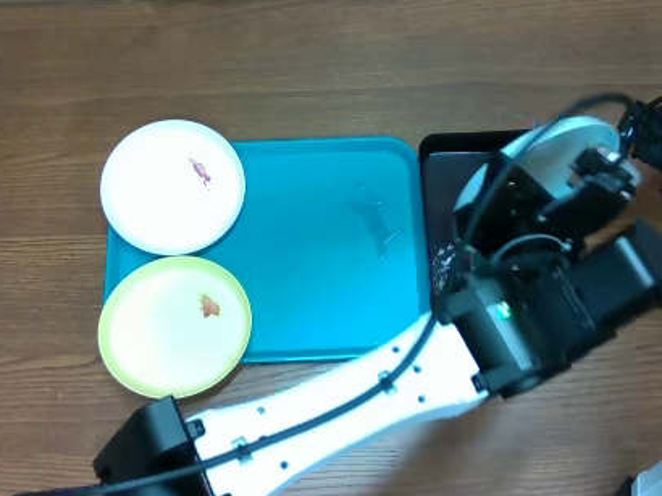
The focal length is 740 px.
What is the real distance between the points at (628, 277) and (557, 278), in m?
0.047
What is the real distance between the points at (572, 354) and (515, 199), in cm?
12.3
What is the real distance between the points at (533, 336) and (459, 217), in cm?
15.1
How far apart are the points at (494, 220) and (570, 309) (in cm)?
11.2
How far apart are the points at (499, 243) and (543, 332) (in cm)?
12.1
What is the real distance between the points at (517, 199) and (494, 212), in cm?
2.0
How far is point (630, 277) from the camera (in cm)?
46.9
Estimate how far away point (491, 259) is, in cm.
58.8
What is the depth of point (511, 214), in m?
0.579
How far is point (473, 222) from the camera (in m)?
0.582
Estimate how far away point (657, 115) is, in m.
0.801
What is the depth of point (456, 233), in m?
0.591
